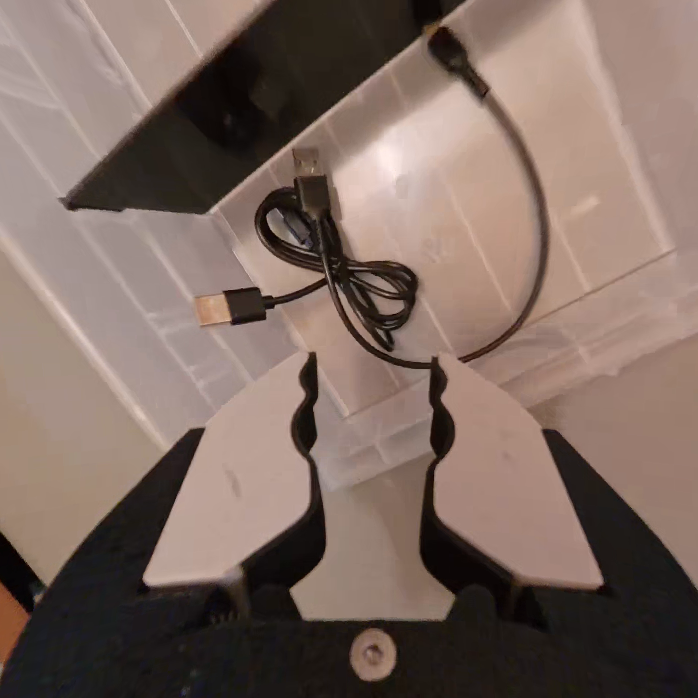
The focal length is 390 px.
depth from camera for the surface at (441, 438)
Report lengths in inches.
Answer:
It's 3.9 in away.
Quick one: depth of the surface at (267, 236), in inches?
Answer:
Roughly 7.4 in from the viewpoint.
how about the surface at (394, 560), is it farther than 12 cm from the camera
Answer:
Yes.
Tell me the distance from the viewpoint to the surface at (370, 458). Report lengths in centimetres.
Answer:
The surface at (370, 458) sits about 17.6 cm away.
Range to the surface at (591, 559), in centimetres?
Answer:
Depth: 5.8 cm.
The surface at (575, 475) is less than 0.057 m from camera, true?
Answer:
No.
